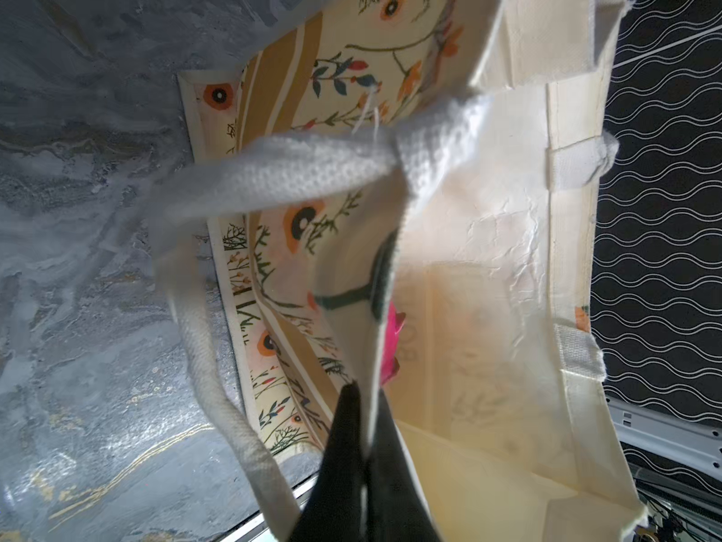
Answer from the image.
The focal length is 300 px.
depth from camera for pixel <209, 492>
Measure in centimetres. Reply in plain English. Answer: That's 28.1 centimetres.
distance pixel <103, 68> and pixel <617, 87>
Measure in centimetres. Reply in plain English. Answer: I'd say 90.3 centimetres.
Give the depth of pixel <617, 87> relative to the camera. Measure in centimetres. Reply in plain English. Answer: It's about 63.4 centimetres away.
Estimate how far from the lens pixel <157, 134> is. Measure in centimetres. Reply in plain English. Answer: The depth is 27.3 centimetres.
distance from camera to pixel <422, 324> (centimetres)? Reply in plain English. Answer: Pixel <422, 324> sits about 31.1 centimetres away.
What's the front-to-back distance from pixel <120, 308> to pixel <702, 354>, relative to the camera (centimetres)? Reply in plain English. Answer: About 31.7 centimetres.
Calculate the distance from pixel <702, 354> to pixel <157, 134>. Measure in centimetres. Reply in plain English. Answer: My estimate is 93.7 centimetres.
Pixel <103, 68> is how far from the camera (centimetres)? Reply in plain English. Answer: It's 25.3 centimetres away.
